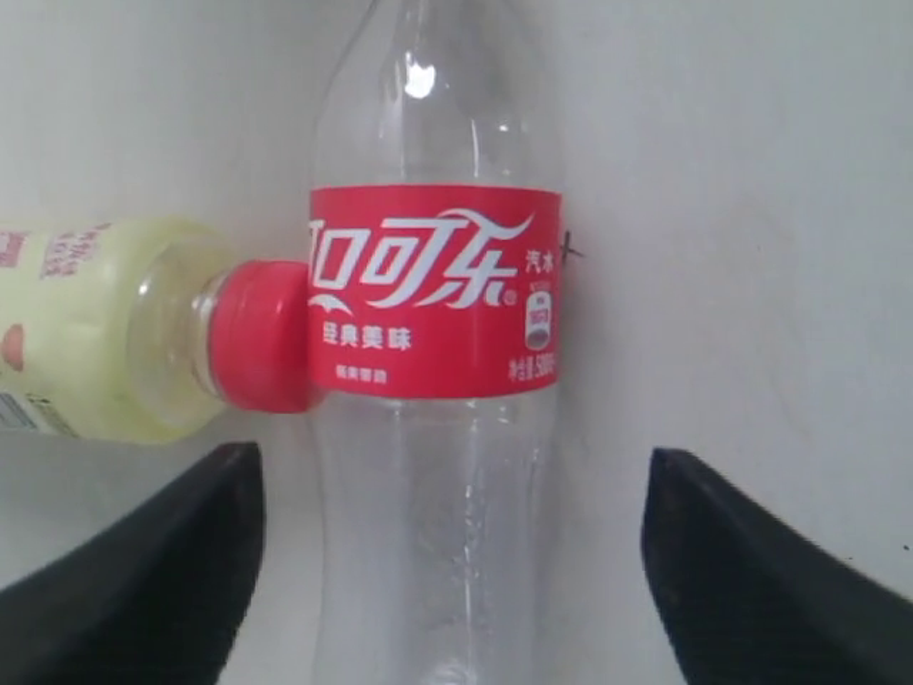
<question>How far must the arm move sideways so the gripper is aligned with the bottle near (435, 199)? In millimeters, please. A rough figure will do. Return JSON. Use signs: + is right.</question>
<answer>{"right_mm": -5}</answer>
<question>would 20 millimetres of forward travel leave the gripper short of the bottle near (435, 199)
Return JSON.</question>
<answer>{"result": true}</answer>
